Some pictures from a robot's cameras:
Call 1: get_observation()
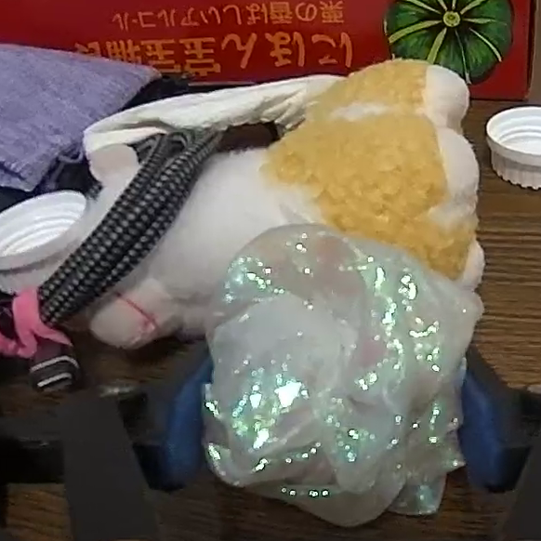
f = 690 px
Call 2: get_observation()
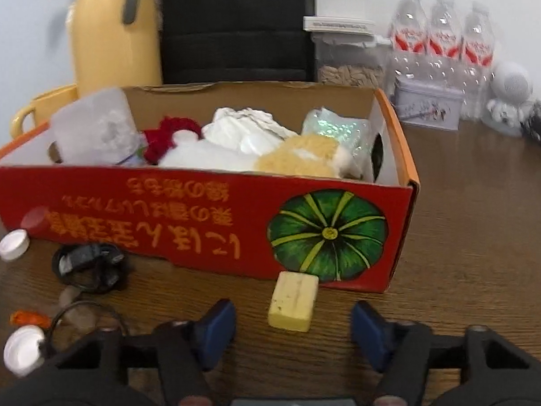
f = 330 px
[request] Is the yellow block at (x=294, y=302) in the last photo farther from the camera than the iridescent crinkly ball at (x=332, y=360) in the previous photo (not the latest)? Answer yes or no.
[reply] yes
